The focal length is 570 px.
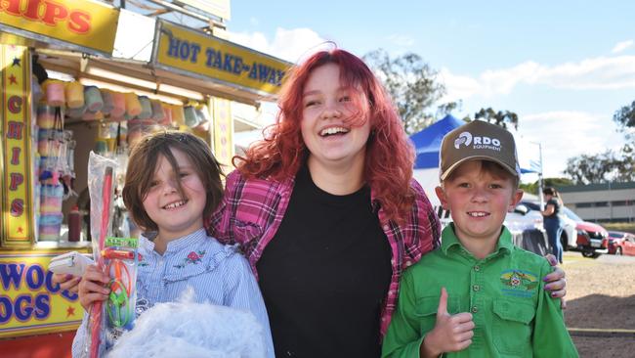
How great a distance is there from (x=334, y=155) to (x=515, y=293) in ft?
2.71

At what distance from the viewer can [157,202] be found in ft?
6.69

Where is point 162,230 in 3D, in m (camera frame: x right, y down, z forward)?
(-0.57, 0.19, 2.12)

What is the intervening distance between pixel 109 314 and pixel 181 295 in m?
0.23

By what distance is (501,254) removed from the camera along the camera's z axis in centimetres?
216

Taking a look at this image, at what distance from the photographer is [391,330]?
7.17 ft

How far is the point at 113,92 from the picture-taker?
6.03 m

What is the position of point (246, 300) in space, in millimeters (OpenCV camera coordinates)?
(-234, 403, 1895)

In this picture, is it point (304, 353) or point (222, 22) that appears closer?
point (304, 353)

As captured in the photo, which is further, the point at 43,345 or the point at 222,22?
the point at 222,22

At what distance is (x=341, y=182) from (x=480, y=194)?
53 cm

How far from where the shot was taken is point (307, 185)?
225cm

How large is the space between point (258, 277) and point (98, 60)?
4.44m

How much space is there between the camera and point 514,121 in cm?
5575

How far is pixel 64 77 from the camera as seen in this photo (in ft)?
19.6

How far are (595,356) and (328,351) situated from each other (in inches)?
165

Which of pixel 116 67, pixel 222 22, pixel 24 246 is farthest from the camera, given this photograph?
pixel 222 22

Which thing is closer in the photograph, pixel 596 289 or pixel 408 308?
pixel 408 308

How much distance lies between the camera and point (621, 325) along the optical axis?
21.7 ft

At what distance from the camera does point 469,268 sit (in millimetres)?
2156

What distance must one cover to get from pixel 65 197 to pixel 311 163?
14.0 feet

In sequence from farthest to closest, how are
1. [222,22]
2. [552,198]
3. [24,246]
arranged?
[552,198] → [222,22] → [24,246]

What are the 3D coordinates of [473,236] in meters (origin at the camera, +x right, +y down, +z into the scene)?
(0.60, 0.22, 2.22)
